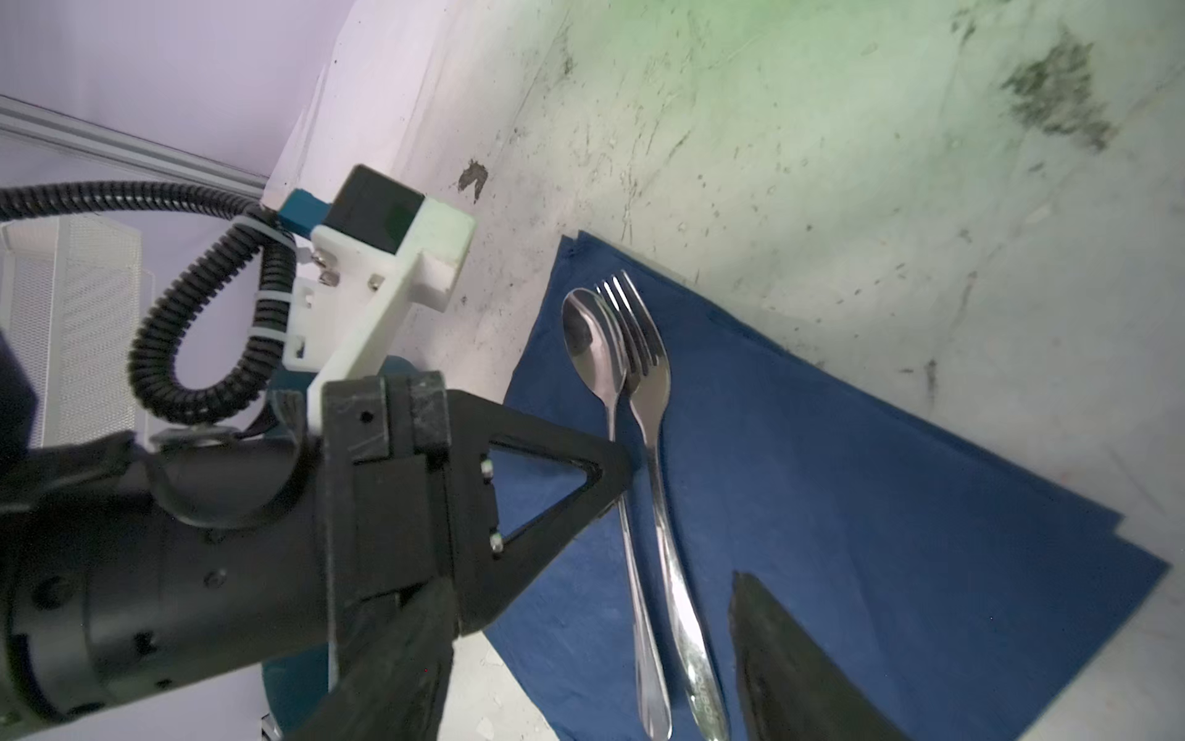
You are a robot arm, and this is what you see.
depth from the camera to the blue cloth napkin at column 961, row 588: 10.6 cm
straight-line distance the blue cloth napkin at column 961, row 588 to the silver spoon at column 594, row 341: 13.5 cm
